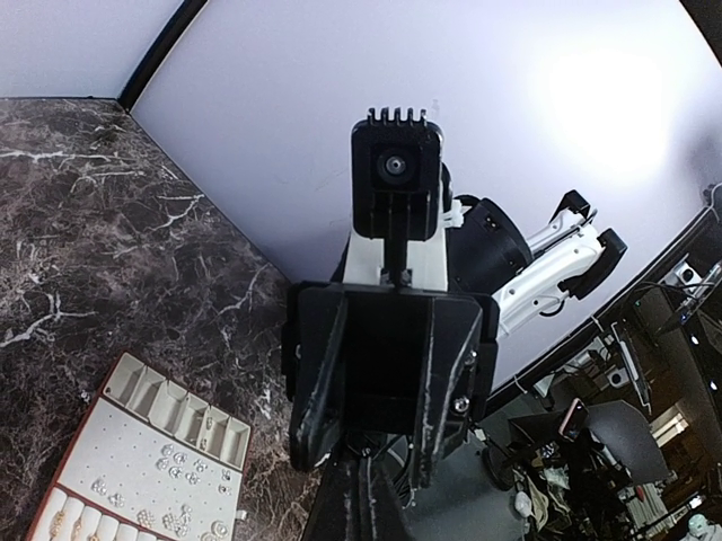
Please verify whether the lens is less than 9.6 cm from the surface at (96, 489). No.
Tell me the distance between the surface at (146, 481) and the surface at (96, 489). 4.4 cm.
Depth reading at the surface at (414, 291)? 17.4 cm.
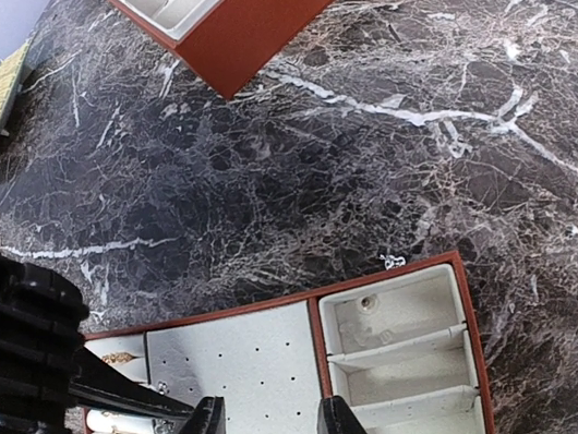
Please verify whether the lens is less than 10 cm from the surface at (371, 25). No.
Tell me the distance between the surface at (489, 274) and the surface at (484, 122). 7.2 cm.
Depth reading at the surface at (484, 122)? 16.0 cm.
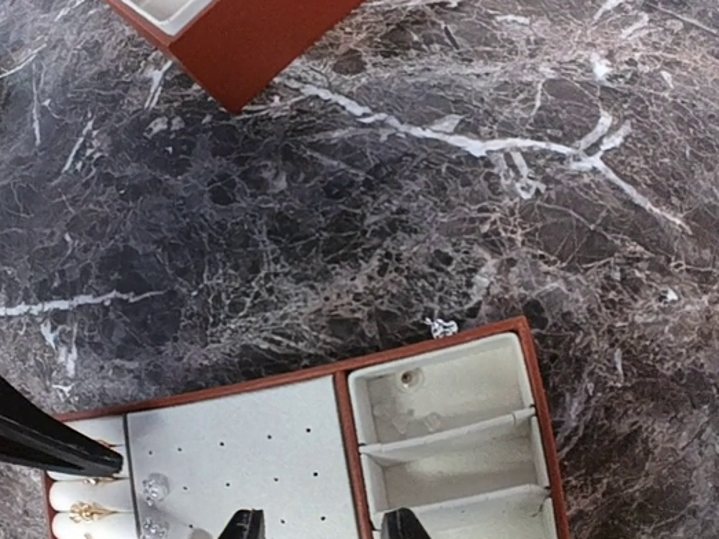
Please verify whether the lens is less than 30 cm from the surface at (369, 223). Yes.
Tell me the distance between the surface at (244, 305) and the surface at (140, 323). 5.6 cm.
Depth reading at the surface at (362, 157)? 19.2 cm.
